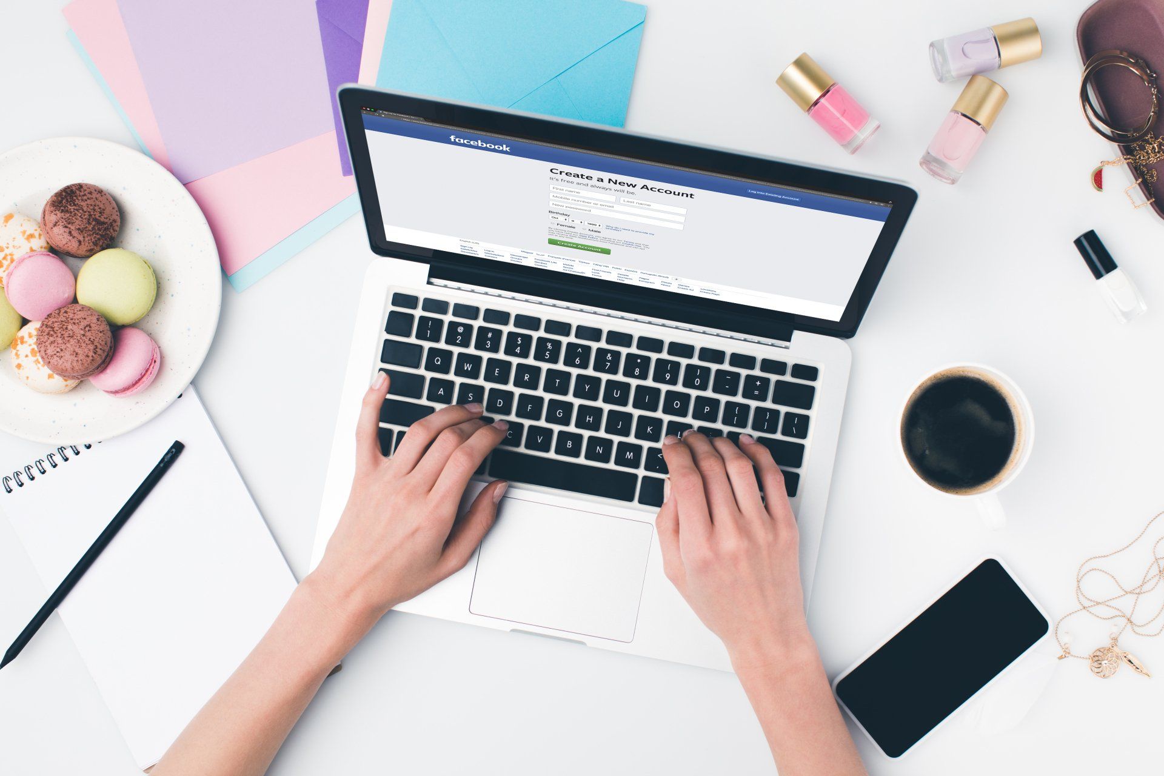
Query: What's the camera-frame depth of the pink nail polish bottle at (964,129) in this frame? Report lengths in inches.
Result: 21.0in
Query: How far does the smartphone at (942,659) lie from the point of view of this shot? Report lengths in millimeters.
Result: 528mm
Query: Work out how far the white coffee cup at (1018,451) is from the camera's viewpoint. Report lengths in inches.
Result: 19.7in
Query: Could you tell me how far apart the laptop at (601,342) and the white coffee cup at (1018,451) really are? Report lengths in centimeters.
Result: 25.6cm
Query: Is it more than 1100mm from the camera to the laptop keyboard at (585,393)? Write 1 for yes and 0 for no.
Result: 0
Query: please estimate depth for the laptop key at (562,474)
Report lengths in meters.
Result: 0.521m
